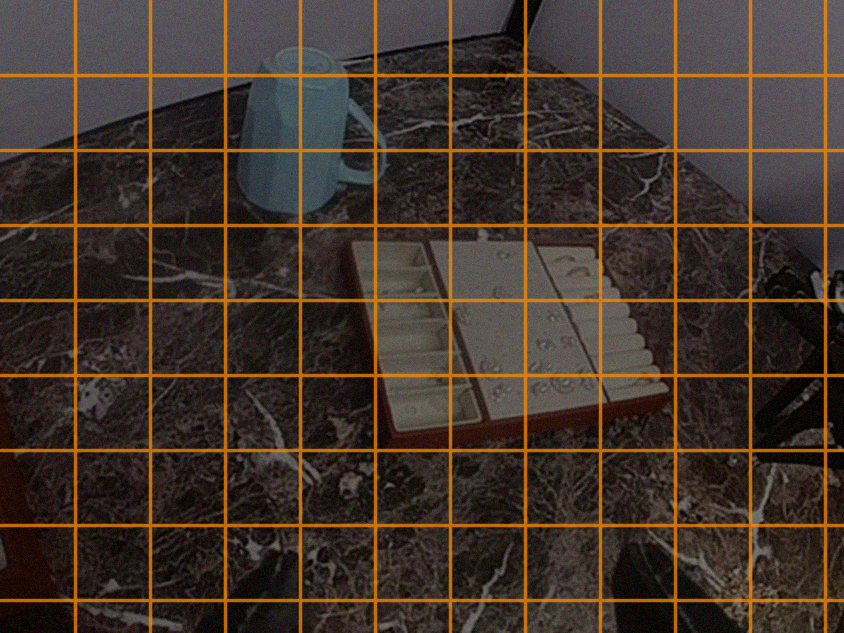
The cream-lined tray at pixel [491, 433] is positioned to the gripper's right.
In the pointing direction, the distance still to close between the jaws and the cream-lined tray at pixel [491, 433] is 0.21m.
